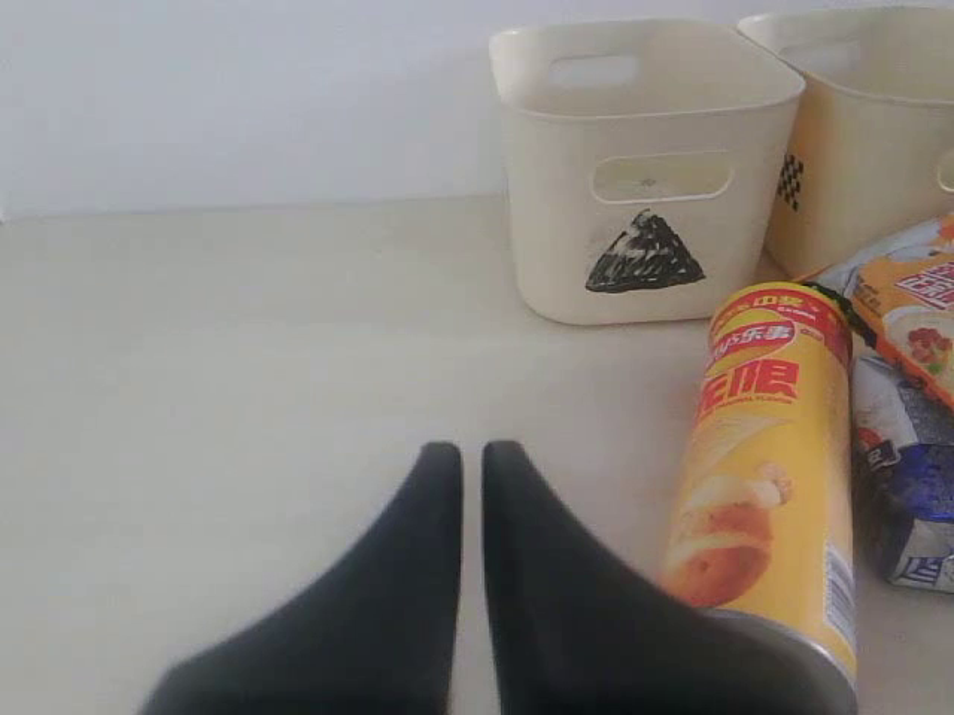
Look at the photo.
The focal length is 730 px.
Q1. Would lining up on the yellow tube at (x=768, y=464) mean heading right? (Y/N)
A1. Y.

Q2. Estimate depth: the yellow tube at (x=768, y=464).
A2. 10.6 inches.

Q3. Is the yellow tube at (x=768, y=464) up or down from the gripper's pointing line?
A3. Down.

